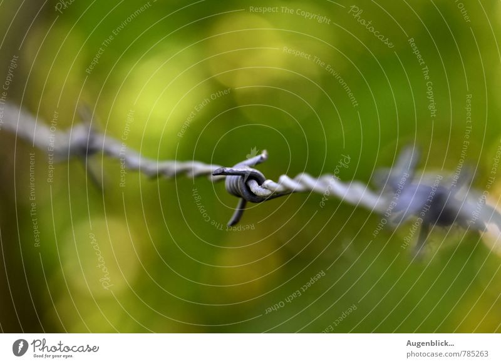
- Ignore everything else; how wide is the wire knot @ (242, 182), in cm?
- Something like 2.4 cm.
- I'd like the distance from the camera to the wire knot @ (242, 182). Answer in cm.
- 35.2 cm, roughly.
